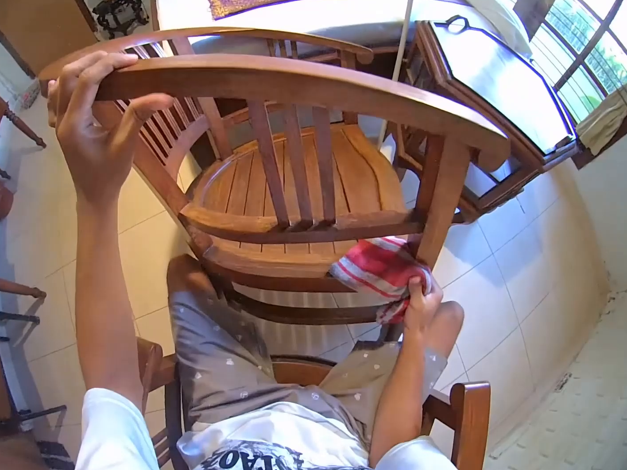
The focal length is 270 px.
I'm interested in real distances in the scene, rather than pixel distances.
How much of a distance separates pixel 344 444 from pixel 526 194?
4.484ft

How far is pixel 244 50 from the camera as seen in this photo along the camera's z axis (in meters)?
0.553

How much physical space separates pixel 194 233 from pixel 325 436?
41.4cm

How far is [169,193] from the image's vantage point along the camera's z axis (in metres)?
0.368

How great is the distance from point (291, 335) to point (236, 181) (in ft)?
1.913

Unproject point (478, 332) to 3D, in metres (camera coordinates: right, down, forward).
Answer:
(0.698, 0.396, 0.930)

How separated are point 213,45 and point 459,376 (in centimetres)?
137.6

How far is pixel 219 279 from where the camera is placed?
571 mm

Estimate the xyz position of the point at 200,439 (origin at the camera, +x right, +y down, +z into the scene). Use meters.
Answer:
(-0.180, 0.342, 0.328)

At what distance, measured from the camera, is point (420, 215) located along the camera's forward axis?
0.336 metres

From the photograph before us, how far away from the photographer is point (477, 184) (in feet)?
2.366

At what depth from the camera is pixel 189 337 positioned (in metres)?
0.427

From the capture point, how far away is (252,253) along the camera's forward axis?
467mm

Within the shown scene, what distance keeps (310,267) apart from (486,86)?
99.8cm

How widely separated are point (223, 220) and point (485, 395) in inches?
19.50

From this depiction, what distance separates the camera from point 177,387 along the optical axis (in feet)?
1.329

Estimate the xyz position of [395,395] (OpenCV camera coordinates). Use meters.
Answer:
(0.144, 0.265, 0.382)

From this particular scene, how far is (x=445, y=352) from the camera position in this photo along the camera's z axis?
45.2 centimetres
